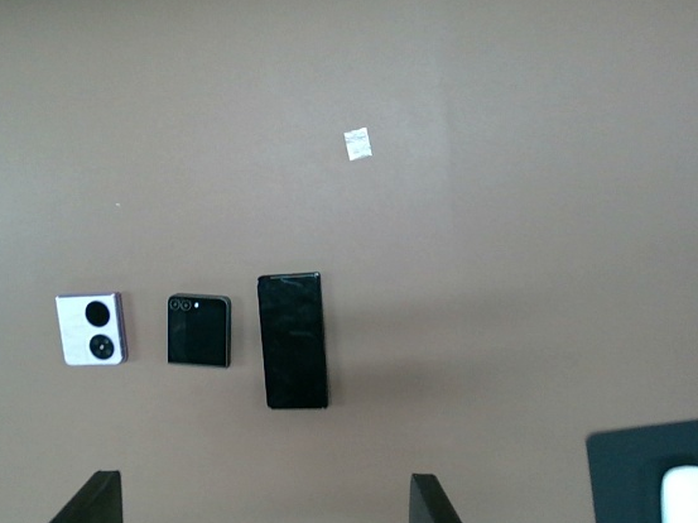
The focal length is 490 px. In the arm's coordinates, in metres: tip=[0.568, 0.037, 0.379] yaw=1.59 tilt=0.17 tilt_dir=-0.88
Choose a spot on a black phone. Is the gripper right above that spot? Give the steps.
Black phone: pixel (289, 297)
Spot straight below the gripper: (336, 286)
Offset right in the image ≈ -0.051 m
Offset up in the image ≈ -0.011 m
Image right, in the arm's axes = (cos(yaw), sin(yaw)) = (cos(1.59), sin(1.59)) = (-0.019, 1.000)
Image up, in the arm's axes = (-sin(yaw), cos(yaw)) = (-1.000, -0.019)
Move = offset right × image right + offset up × image up = -0.051 × (-0.019, 1.000) + (-0.011) × (-1.000, -0.019) = (0.012, -0.051) m
Goal = tip + move = (0.568, 0.037) + (0.012, -0.051) = (0.580, -0.014) m
Length of the move = √(0.012² + (-0.051)²) = 0.052 m
Lined up (within 0.02 m)? 0.052 ≥ 0.02, so no
